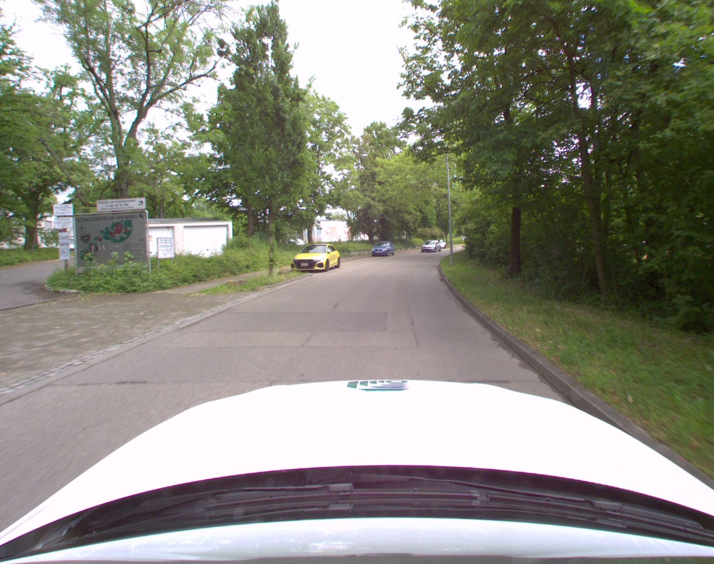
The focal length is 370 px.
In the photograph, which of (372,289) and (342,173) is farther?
(342,173)

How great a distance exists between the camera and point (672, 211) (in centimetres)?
605

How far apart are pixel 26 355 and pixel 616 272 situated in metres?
11.3

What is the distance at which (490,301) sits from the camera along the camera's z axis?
8.10 m

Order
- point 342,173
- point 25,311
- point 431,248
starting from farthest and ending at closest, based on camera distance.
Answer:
point 431,248, point 342,173, point 25,311

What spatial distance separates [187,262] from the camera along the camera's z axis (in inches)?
618

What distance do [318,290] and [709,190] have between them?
31.6 ft

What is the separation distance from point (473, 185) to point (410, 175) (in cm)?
1978

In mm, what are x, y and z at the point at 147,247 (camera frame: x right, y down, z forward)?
(-7123, -1211, 12980)

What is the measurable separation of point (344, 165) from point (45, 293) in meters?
25.0

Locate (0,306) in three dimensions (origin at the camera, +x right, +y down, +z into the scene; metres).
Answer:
(-9.55, 0.60, 10.55)

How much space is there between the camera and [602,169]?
7938 millimetres

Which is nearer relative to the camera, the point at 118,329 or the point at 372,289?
the point at 118,329

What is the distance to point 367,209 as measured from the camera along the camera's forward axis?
45759 mm

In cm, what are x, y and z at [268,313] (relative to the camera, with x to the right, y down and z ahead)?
(-192, 66, 843)

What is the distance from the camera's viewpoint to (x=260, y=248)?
73.8ft

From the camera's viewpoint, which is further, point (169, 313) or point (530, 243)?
point (530, 243)

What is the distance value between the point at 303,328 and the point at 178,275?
30.2 ft

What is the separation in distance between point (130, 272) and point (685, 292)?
574 inches

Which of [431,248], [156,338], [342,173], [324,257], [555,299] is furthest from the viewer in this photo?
[431,248]

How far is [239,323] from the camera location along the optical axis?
7.52 metres

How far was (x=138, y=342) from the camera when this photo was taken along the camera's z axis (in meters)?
6.23

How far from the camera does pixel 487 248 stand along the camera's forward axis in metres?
17.8
